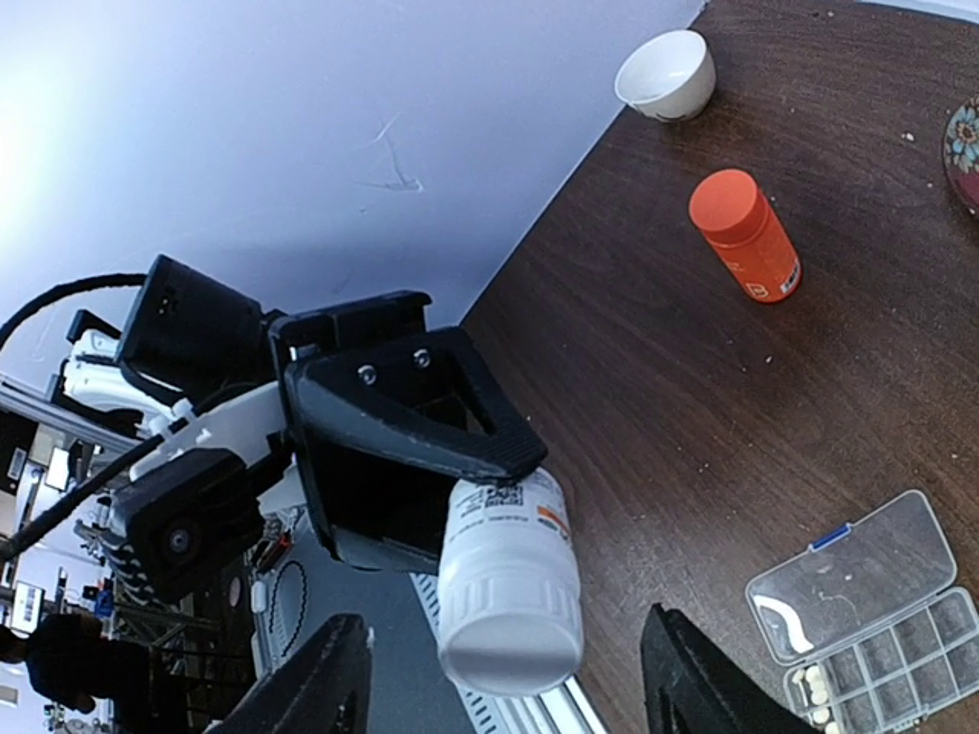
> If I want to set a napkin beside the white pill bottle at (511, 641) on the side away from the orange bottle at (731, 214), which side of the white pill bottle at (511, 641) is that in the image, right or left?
left
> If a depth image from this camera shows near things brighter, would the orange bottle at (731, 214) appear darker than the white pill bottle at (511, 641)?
yes
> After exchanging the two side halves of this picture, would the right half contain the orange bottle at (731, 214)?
no
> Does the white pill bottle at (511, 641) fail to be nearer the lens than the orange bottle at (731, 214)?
no
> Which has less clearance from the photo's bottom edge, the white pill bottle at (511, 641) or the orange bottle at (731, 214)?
the white pill bottle
